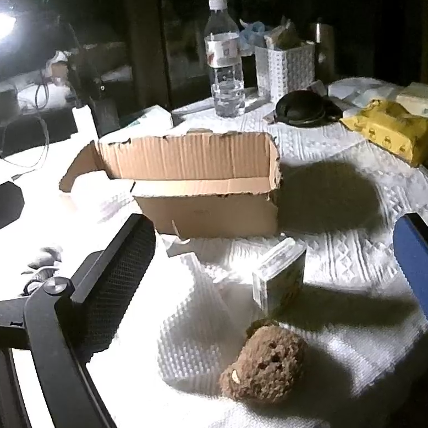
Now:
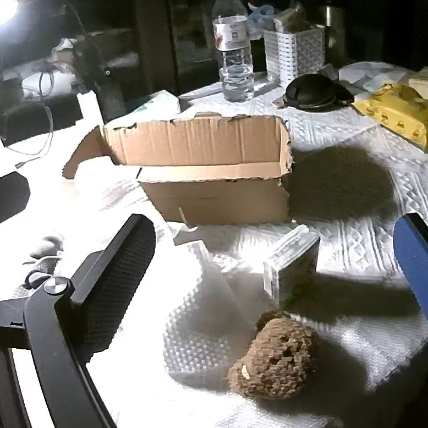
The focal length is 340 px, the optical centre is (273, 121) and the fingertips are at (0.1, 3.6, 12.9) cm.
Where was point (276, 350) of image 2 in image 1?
[265, 356]
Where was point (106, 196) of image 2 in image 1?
[102, 210]
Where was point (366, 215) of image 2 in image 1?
[353, 228]
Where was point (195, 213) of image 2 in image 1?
[187, 226]
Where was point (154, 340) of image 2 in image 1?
[149, 347]
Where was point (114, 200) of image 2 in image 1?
[110, 213]
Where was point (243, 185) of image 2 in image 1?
[234, 199]
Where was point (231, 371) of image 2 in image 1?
[222, 376]
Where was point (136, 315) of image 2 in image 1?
[130, 323]
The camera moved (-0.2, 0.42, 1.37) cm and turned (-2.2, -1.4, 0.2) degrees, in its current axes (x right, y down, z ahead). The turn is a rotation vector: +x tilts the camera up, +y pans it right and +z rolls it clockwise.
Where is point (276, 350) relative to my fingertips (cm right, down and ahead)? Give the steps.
Same point in image 1: (265, 356)
Lens distortion: too large to triangulate
Depth: about 19.5 cm
Right of the camera: about 0.2 cm
Down from the camera: about 15.8 cm
From the fingertips = (right, down, depth) - fingertips = (0.2, 15.8, 19.5) - (0.1, 3.6, 12.9) = (0.1, 12.2, 6.6) cm
Between the fingers? no
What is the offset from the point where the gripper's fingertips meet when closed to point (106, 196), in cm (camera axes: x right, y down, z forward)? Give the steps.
Same point in image 1: (102, 210)
Lens distortion: too large to triangulate
Depth: about 28.4 cm
Right of the camera: about -15.6 cm
Down from the camera: about 7.0 cm
From the fingertips = (right, down, depth) - fingertips = (-15.6, 7.0, 28.4) - (0.1, 3.6, 12.9) = (-15.7, 3.4, 15.5) cm
Between the fingers? no
